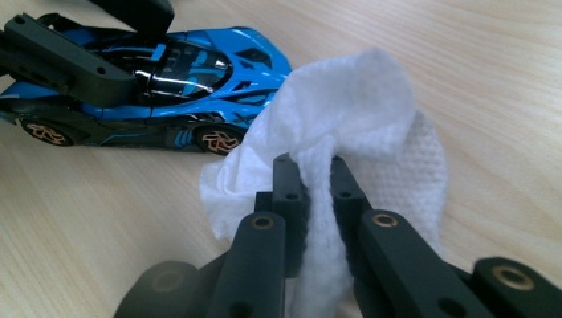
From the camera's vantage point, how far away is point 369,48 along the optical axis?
17.1 centimetres

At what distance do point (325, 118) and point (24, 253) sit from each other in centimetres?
13.8

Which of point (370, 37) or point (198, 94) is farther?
point (370, 37)

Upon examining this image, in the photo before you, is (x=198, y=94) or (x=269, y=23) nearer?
(x=198, y=94)

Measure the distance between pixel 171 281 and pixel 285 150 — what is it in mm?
55

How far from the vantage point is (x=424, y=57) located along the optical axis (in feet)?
0.534

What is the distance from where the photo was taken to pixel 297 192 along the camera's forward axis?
74 millimetres

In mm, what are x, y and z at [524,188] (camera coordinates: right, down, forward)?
(101, 13, 118)

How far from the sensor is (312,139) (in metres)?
0.092

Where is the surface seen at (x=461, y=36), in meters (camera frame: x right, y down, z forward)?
(0.108, -0.073, 0.170)

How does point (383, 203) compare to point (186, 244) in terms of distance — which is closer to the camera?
point (383, 203)

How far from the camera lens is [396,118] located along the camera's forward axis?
0.297ft

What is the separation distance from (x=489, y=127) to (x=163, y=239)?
0.512 feet

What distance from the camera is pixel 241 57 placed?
0.143m

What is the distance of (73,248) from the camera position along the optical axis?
0.122m

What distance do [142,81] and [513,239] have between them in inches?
6.45

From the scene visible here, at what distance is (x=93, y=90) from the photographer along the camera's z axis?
0.110m
